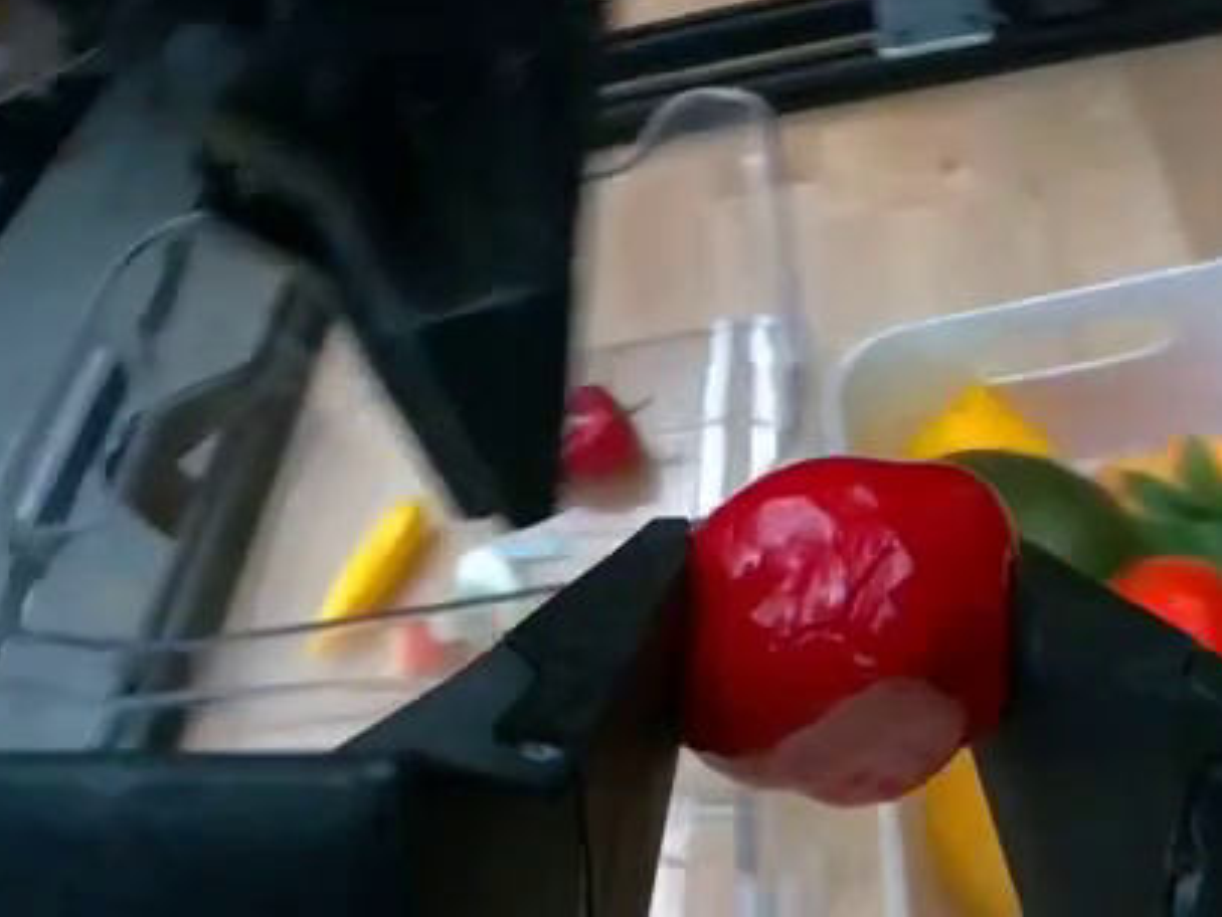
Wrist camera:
Prompt: Give me the width of the red pepper seen at 858,553, please.
Response: The span of the red pepper seen at 858,553 from edge to edge is 28 millimeters.

Prompt: which one is more distant the red tomato seen at 1178,586 or the red pepper seen at 858,553
Response: Of the red tomato seen at 1178,586 and the red pepper seen at 858,553, the one with the larger depth is the red tomato.

Prompt: Could you work out the distance between the red pepper seen at 858,553 and the red tomato seen at 1178,586?
Response: The estimated distance from the red tomato seen at 1178,586 to the red pepper seen at 858,553 is 117 millimeters.

